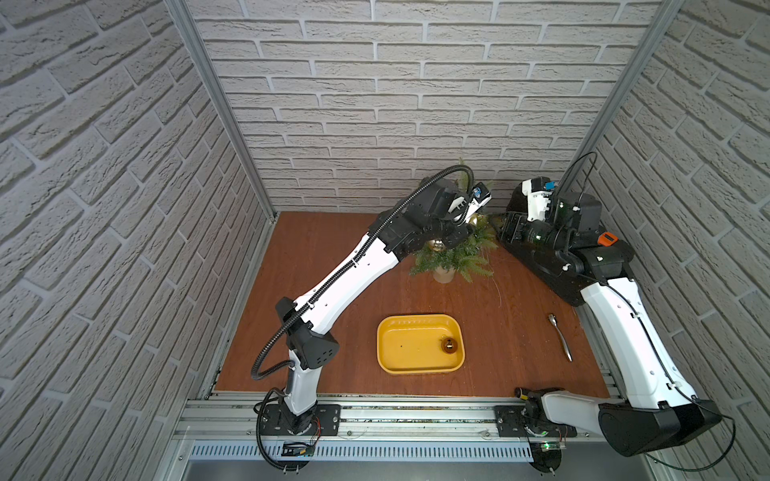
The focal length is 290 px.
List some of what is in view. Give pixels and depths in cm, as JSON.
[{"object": "metal spoon", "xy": [553, 318], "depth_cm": 92.1}, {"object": "white tree pot", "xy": [441, 276], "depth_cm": 100.3}, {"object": "yellow black screwdriver handle", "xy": [523, 393], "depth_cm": 78.0}]
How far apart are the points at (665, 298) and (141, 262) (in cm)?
122.8
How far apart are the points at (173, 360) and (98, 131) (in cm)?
53.4
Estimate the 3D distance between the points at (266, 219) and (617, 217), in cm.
128.3
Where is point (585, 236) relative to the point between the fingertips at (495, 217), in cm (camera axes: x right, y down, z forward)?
8.8, 5.2, -19.8
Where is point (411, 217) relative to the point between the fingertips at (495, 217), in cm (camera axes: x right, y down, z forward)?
-21.4, 1.7, -17.6
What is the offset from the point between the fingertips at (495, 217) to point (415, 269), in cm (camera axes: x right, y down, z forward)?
-18.1, 14.8, 22.9
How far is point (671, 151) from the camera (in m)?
0.708
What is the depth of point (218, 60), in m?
0.815
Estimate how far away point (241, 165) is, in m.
1.041
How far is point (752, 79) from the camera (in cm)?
54.3
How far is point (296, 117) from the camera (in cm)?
94.8
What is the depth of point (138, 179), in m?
0.613
